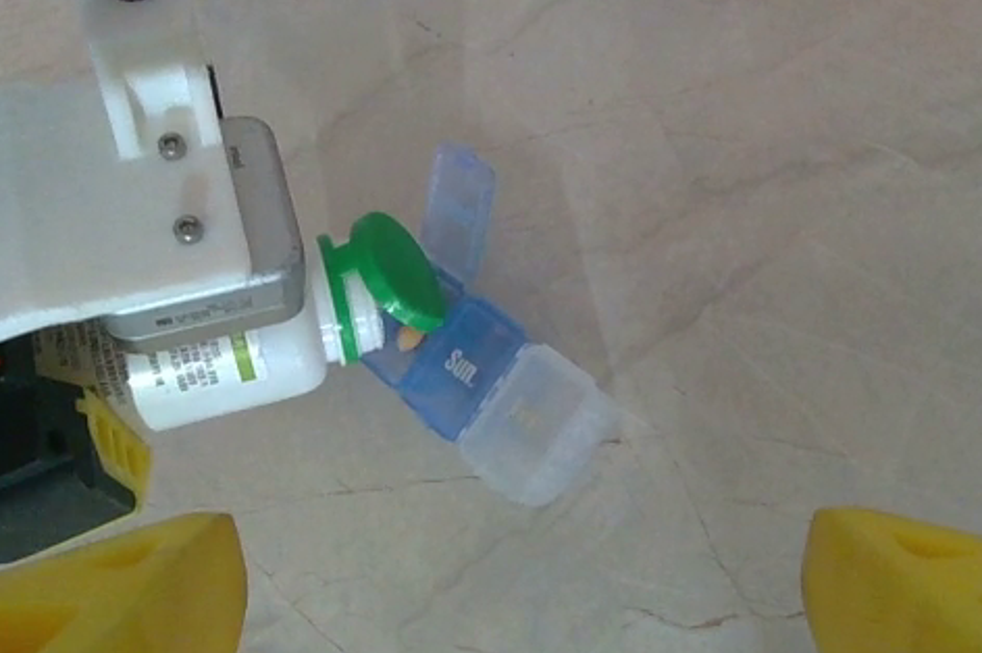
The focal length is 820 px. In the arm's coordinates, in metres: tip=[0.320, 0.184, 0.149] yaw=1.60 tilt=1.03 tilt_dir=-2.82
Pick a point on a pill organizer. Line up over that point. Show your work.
Pill organizer: at (521, 410)
Where the gripper would land: (771, 626)
Offset right in the image ≈ -0.058 m
Offset up in the image ≈ 0.059 m
Image right, in the arm's axes = (cos(yaw), sin(yaw)) = (cos(1.60), sin(1.60)) = (-0.029, 1.000)
Image up, in the arm's axes = (-sin(yaw), cos(yaw)) = (-1.000, -0.029)
Move = offset right * image right + offset up * image up = -0.058 * (-0.029, 1.000) + 0.059 * (-1.000, -0.029) = (-0.057, -0.060) m
Goal = tip + move = (0.320, 0.184) + (-0.057, -0.060) = (0.263, 0.124) m
Length of the move = sqrt((-0.057)^2 + (-0.060)^2) = 0.083 m
Lined up to begin with (within 0.02 m)? 0.083 >= 0.02, so no
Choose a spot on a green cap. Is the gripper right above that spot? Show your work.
Green cap: at (383, 252)
Where the gripper would land: (771, 626)
Offset right in the image ≈ -0.082 m
Offset up in the image ≈ 0.096 m
Image right, in the arm's axes = (cos(yaw), sin(yaw)) = (cos(1.60), sin(1.60)) = (-0.029, 1.000)
Image up, in the arm's axes = (-sin(yaw), cos(yaw)) = (-1.000, -0.029)
Move = offset right * image right + offset up * image up = -0.082 * (-0.029, 1.000) + 0.096 * (-1.000, -0.029) = (-0.094, -0.085) m
Goal = tip + move = (0.320, 0.184) + (-0.094, -0.085) = (0.226, 0.099) m
Length of the move = sqrt((-0.094)^2 + (-0.085)^2) = 0.127 m
Lined up (within 0.02 m)? 0.127 >= 0.02, so no
